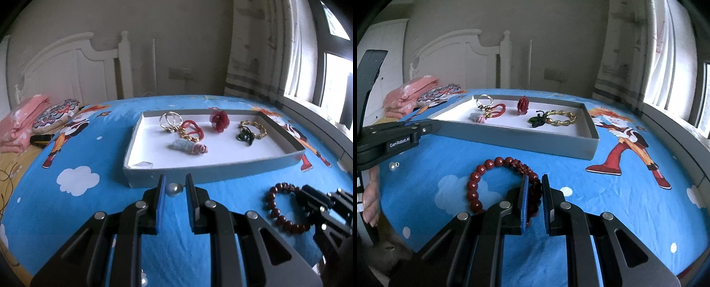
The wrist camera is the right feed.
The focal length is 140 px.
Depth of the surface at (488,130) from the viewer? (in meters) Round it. Maybe 0.18 meters.
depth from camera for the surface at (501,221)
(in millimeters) The surface at (501,221) sits about 64 millimeters away.
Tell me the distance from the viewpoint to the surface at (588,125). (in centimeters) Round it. The surface at (588,125) sits about 22 centimeters away.
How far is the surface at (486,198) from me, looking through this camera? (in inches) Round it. It's roughly 5 inches from the lens.
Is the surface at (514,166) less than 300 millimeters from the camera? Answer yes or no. yes
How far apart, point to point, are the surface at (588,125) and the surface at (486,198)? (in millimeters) Around 193 millimeters.
